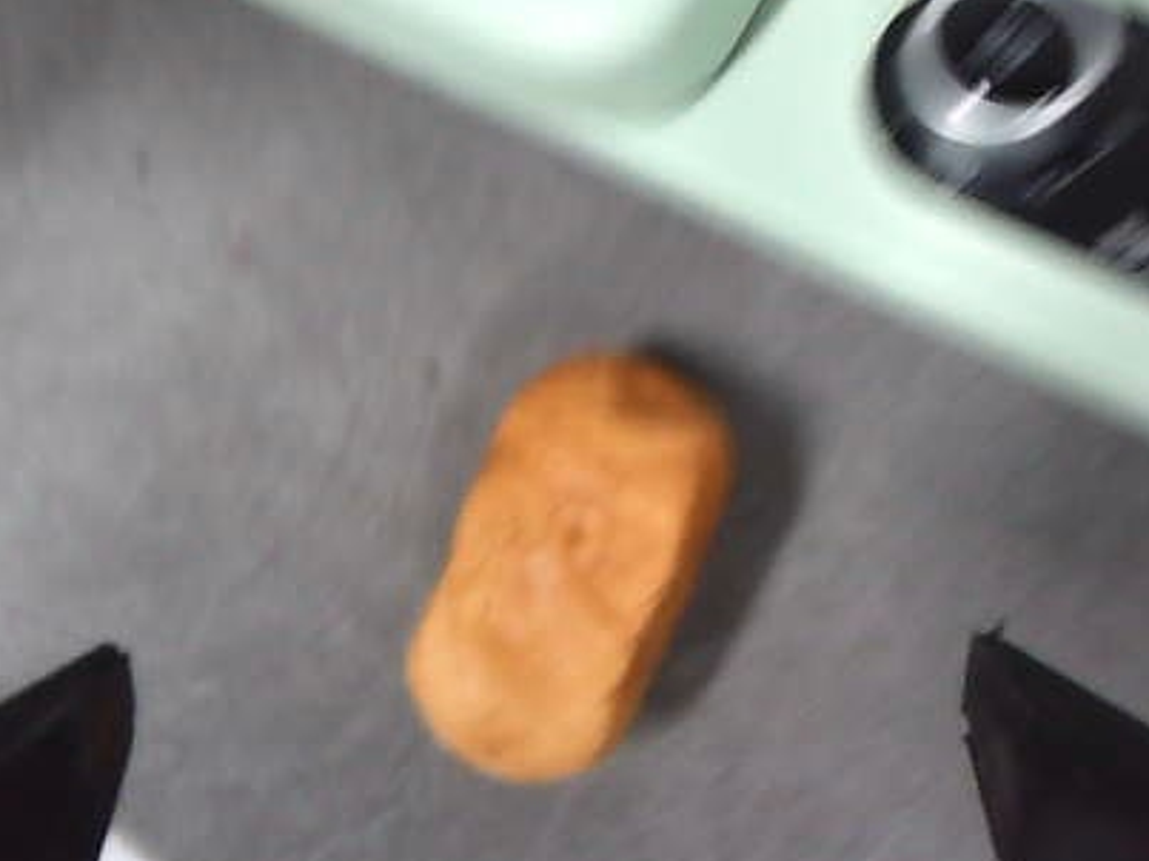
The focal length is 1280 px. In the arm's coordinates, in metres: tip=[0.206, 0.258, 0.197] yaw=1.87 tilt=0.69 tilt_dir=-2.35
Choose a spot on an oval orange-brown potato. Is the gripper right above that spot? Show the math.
Oval orange-brown potato: pixel (574, 565)
Where the gripper would land: (837, 682)
Error right in the picture ≈ -0.044 m
Error up in the picture ≈ 0.022 m
Picture right, in the arm's axes = (cos(yaw), sin(yaw)) = (cos(1.87), sin(1.87)) = (-0.295, 0.956)
Picture up, in the arm's axes = (-sin(yaw), cos(yaw)) = (-0.956, -0.295)
Move = error right · picture right + error up · picture up = -0.044 · (-0.295, 0.956) + 0.022 · (-0.956, -0.295) = (-0.008, -0.049) m
Goal = tip + move = (0.206, 0.258) + (-0.008, -0.049) = (0.198, 0.209) m
Length of the move = √((-0.008)² + (-0.049)²) = 0.050 m
Lined up (within 0.02 m)? 0.050 ≥ 0.02, so no
